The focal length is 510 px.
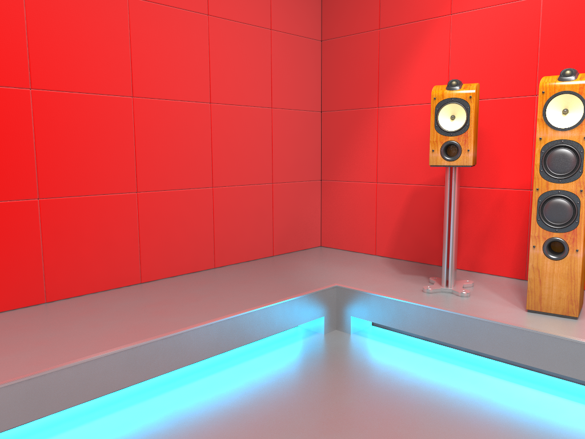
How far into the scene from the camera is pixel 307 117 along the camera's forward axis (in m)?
3.61

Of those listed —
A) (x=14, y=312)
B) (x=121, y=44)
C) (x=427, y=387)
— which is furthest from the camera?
(x=121, y=44)

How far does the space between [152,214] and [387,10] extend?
1954 millimetres

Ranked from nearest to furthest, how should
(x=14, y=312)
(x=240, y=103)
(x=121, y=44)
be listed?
(x=14, y=312) → (x=121, y=44) → (x=240, y=103)

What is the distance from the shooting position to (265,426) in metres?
1.80

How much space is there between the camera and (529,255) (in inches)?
87.6

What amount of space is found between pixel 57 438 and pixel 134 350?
37cm

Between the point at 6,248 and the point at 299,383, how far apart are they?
4.71 ft

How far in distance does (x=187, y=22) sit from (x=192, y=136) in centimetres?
63

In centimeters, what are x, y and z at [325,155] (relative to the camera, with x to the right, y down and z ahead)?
(25, -47, 372)

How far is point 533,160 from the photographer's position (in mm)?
2714

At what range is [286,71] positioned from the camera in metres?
3.42

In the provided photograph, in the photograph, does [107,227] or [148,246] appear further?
[148,246]

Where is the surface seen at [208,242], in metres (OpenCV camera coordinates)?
(-0.51, 0.14, 3.08)

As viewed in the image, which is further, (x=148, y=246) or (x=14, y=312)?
(x=148, y=246)

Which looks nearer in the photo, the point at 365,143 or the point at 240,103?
the point at 240,103

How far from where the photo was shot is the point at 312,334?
2691mm

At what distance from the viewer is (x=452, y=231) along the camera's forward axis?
100 inches

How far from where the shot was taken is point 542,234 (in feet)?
7.17

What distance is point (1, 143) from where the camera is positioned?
2.23 metres

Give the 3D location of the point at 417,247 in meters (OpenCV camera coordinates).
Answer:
(0.80, 0.18, 3.26)

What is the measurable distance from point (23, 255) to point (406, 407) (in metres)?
1.81

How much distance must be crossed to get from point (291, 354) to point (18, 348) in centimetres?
116
